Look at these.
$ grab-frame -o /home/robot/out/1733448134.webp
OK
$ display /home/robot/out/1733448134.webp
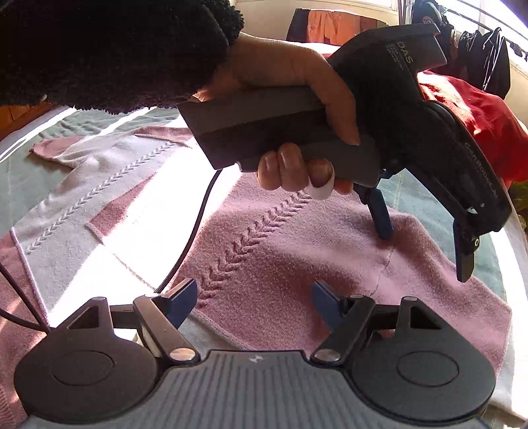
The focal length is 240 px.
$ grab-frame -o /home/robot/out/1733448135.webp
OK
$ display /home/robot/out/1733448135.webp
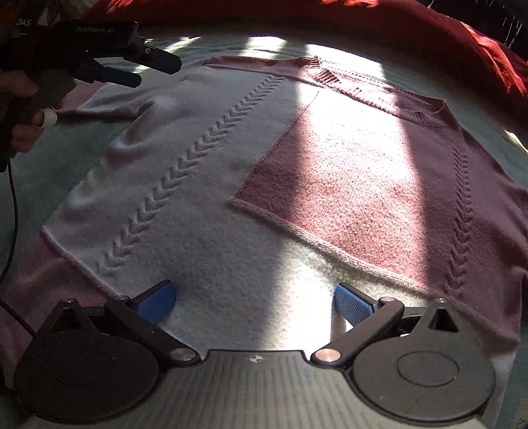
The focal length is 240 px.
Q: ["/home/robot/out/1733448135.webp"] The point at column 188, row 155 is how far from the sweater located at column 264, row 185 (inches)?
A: 2.9 in.
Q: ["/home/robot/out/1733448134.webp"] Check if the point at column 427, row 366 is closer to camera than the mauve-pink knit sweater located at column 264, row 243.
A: Yep.
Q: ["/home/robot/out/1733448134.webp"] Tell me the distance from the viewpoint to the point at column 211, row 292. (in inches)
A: 7.5 in.
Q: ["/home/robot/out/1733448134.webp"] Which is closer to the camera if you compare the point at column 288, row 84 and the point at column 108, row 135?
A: The point at column 288, row 84.
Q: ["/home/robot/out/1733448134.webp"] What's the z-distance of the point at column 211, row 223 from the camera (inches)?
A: 9.4 in.
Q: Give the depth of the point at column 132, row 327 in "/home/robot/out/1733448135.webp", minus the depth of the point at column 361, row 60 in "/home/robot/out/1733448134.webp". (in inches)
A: -2.0 in.
